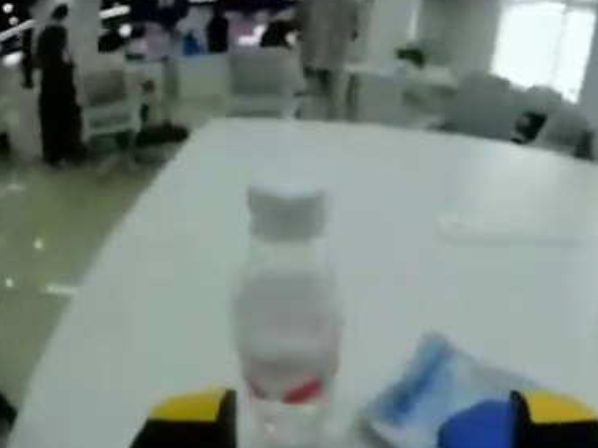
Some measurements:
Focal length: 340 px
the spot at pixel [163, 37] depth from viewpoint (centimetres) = 281
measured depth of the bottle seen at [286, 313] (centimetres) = 14
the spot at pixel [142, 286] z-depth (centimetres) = 33
